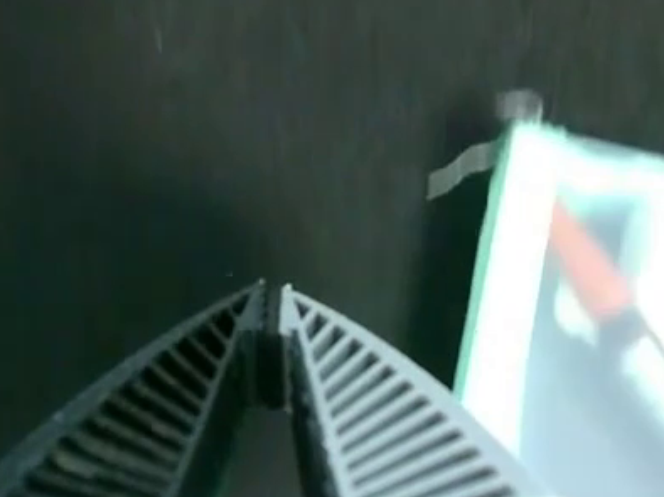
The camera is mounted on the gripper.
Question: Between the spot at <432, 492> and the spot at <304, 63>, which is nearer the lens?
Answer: The spot at <432, 492>

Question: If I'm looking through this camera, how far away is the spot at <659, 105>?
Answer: 6.8 in

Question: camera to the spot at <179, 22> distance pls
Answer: 7.0 in

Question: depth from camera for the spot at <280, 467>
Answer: 6.6 in

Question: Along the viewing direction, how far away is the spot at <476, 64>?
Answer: 6.9 in

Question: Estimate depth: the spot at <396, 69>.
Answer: 6.9 in

